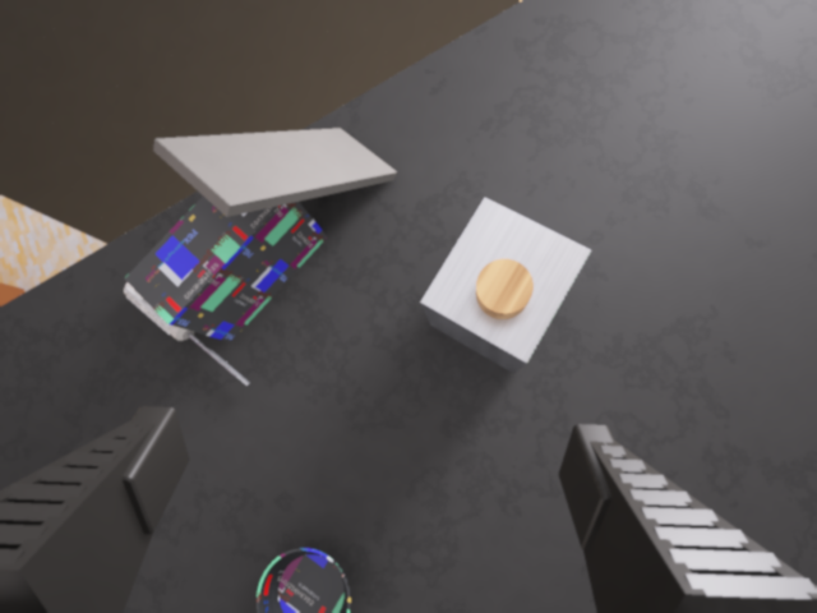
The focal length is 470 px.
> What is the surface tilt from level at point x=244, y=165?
49 degrees.
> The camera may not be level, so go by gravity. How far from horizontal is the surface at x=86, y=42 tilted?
90 degrees.
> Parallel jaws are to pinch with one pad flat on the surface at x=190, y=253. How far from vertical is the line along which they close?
0 degrees.
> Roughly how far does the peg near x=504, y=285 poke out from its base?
1.7 cm.
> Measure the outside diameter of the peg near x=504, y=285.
2.8 cm.
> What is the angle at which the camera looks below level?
76 degrees.
